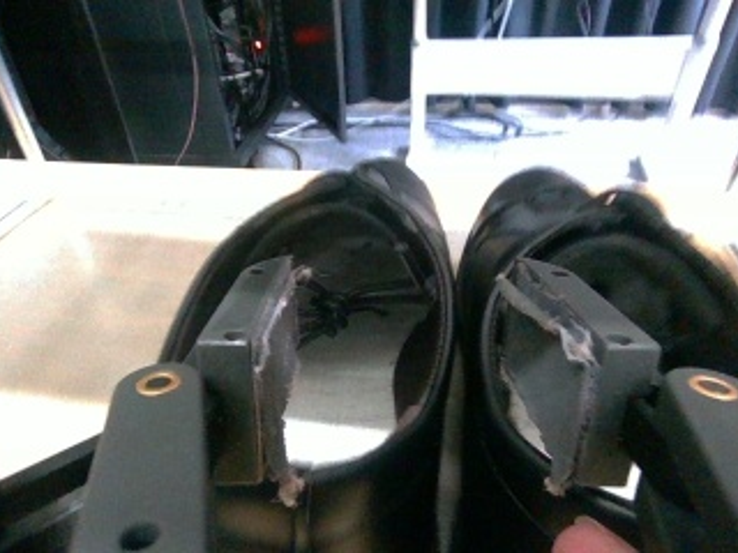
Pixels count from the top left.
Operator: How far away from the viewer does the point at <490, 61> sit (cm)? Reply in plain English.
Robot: I'd say 153cm.
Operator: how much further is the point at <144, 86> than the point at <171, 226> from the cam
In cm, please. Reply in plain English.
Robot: Estimated 102cm.
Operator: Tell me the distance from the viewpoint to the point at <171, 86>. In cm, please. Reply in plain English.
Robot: Estimated at 135cm.
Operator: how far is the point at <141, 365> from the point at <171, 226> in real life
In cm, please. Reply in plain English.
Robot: Just about 12cm.
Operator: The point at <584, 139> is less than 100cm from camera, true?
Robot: No.
